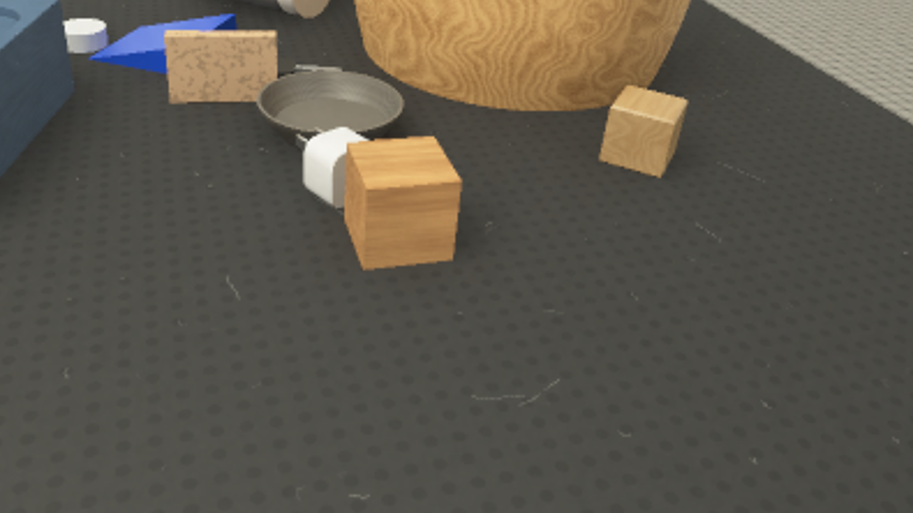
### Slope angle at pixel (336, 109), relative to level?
Approx. 1°

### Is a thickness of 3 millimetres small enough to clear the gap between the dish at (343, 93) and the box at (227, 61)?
Yes

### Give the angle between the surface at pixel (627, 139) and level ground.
Approx. 90°

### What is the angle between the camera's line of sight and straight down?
Approx. 55°

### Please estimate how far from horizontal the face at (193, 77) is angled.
Approx. 90°

